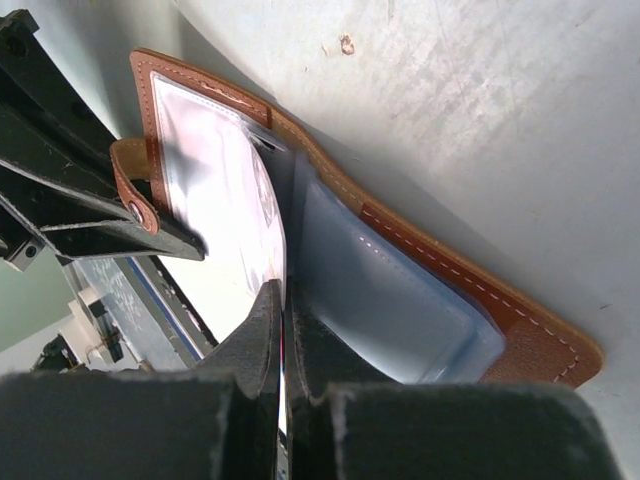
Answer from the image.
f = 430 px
**Question:** Estimate how far pixel (x=463, y=311) lies from pixel (x=295, y=165) in the physical scene.
[A] 6.1 cm
[B] 3.8 cm
**Answer:** A

**Question:** What's the camera depth reading for pixel (x=557, y=303)?
[A] 9.0 cm
[B] 4.6 cm
[C] 2.4 cm
[D] 17.6 cm
**Answer:** A

**Question:** Along the viewing direction, how far away is pixel (x=149, y=60)?
[A] 13.6 cm
[B] 42.0 cm
[C] 23.9 cm
**Answer:** A

**Question:** distance from camera to pixel (x=463, y=311)?
[A] 21.6 cm
[B] 2.6 cm
[C] 5.3 cm
[D] 10.7 cm
**Answer:** D

**Question:** Find the distance between pixel (x=149, y=60) and pixel (x=557, y=303).
[A] 13.3 cm
[B] 24.8 cm
**Answer:** A

**Question:** If I'm looking through this camera, how far away is pixel (x=542, y=265)?
[A] 14.7 cm
[B] 5.3 cm
[C] 8.8 cm
**Answer:** C

**Question:** Which sits closer to the camera, pixel (x=526, y=274) or pixel (x=295, y=165), in this frame?
[A] pixel (x=295, y=165)
[B] pixel (x=526, y=274)
**Answer:** B

**Question:** dist pixel (x=526, y=274) to pixel (x=40, y=323)?
[A] 317.7 cm
[B] 210.3 cm
[C] 139.2 cm
**Answer:** B

